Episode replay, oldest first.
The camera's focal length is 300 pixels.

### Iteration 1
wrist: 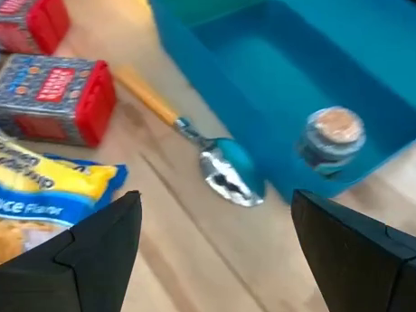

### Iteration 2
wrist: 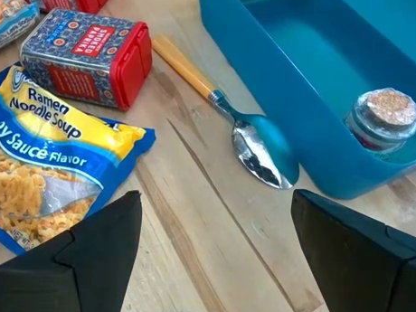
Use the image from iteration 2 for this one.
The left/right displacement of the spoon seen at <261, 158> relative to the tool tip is 4 cm to the right.
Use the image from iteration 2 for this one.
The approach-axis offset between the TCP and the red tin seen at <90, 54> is 13 cm.
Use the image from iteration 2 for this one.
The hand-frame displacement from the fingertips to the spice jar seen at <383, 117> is 10 cm to the right, 2 cm up and 7 cm forward.
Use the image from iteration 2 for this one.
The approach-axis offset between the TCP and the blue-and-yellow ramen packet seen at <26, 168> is 7 cm.
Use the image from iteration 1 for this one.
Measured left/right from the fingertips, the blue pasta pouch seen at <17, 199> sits 13 cm to the left.
